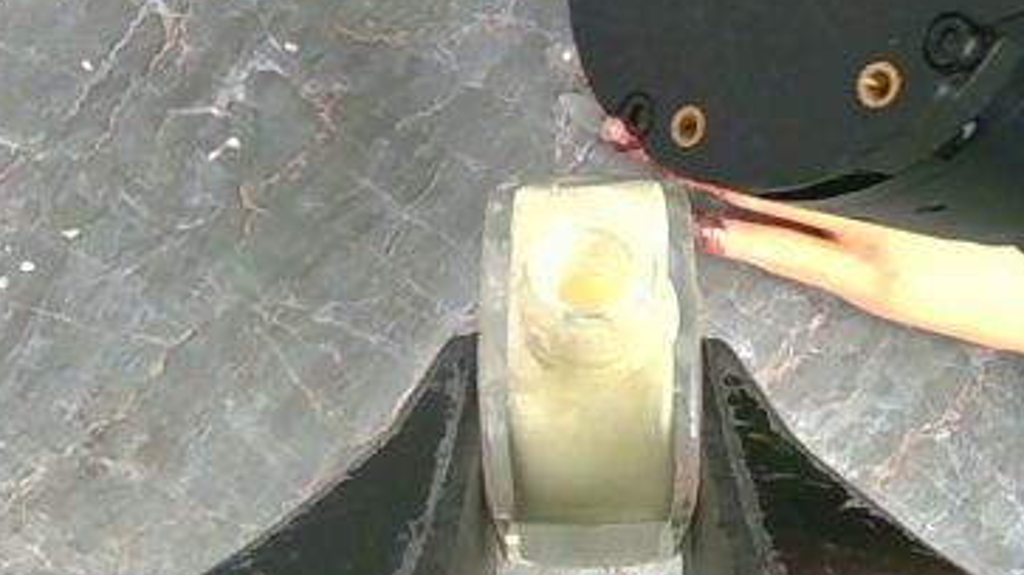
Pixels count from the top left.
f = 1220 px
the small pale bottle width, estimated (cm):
2.2
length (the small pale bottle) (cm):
3.9
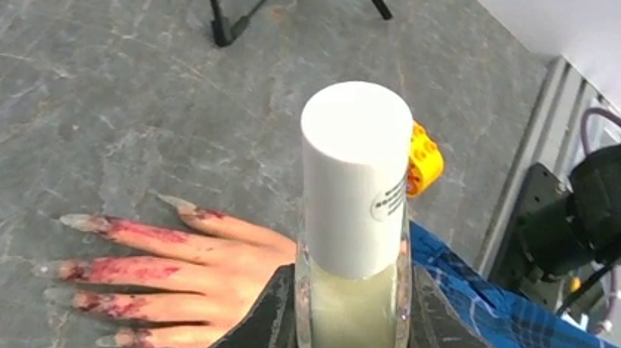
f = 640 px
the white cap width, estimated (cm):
1.4
